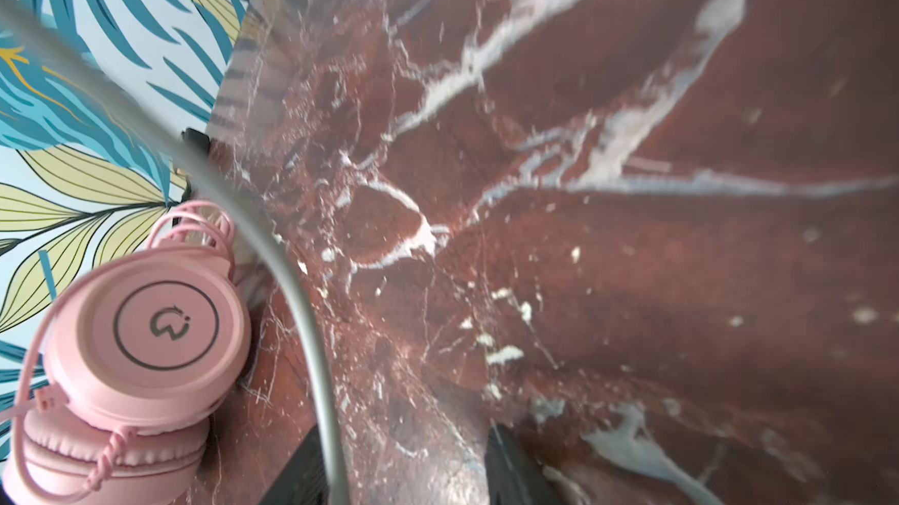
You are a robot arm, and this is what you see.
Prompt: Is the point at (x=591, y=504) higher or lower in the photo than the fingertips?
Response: lower

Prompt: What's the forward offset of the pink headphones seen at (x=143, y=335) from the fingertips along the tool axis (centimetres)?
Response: 9.0

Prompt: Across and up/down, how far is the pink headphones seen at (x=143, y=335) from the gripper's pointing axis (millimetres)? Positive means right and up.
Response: [-143, -42]

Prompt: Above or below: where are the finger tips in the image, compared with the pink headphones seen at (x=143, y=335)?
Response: below

